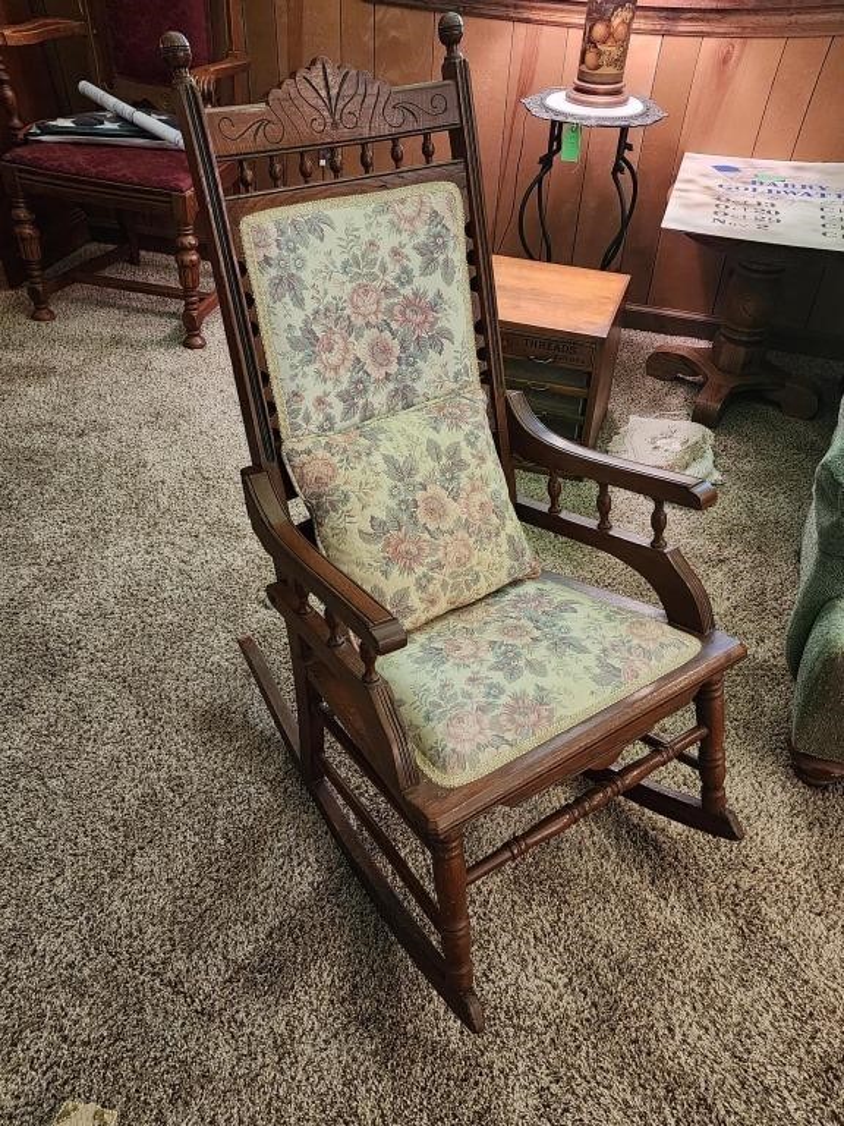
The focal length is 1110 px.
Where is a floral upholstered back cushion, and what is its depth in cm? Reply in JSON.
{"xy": [361, 305], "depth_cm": 164.0}
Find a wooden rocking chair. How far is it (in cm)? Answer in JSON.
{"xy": [432, 505], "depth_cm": 166.0}
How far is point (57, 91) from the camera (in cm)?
349.0
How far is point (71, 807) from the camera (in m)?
1.860
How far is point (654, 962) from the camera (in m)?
1.690
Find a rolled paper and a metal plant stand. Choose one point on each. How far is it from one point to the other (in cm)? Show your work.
Rolled paper: pixel (132, 115), depth ≈ 305.3 cm
Metal plant stand: pixel (616, 172), depth ≈ 306.1 cm
Gap across the image ≈ 134.3 cm
Depth gap = 306.1 − 305.3 = 0.8 cm
Distance = √(gap across the image² + depth gap²) = √(134.3² + 0.8²) = 134.3 cm
